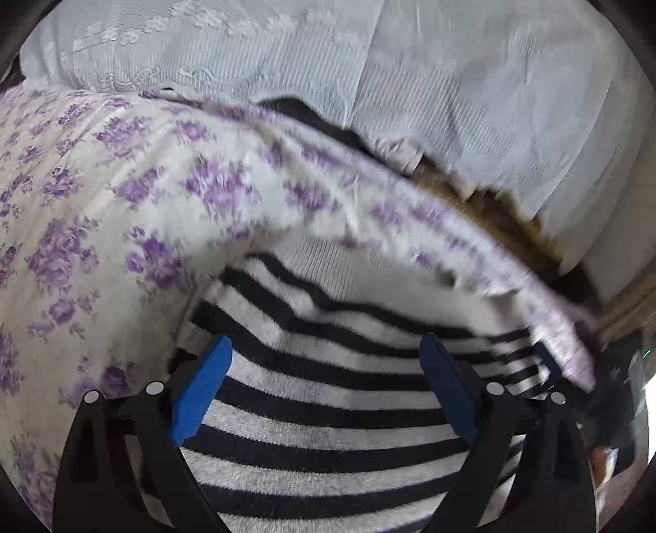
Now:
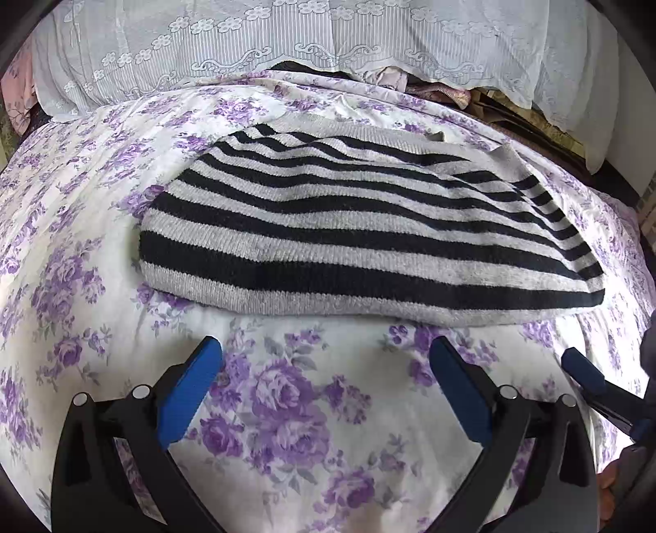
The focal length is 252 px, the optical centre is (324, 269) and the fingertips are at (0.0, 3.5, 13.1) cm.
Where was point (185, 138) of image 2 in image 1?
[141, 244]
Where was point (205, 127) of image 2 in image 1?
[170, 218]
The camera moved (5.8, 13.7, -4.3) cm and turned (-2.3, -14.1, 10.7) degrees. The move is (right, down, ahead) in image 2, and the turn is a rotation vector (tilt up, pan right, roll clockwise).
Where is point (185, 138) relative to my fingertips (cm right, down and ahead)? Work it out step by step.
Same point in image 1: (141, 244)
Lens distortion: too large to triangulate
Depth by eye ≈ 21.3 cm
Right of the camera ≈ -14.9 cm
Down from the camera ≈ -14.1 cm
From the fingertips = (right, down, depth) − fingertips = (-14.9, -14.1, 21.3) − (0.0, 3.5, 13.1) = (-14.9, -17.6, 8.2) cm
Between the fingers? no
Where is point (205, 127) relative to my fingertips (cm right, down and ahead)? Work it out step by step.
Same point in image 1: (170, 218)
Lens distortion: too large to triangulate
Depth by eye ≈ 23.3 cm
Right of the camera ≈ -13.7 cm
Down from the camera ≈ -16.3 cm
From the fingertips = (right, down, depth) − fingertips = (-13.7, -16.3, 23.3) − (0.0, 3.5, 13.1) = (-13.7, -19.8, 10.2) cm
Between the fingers? no
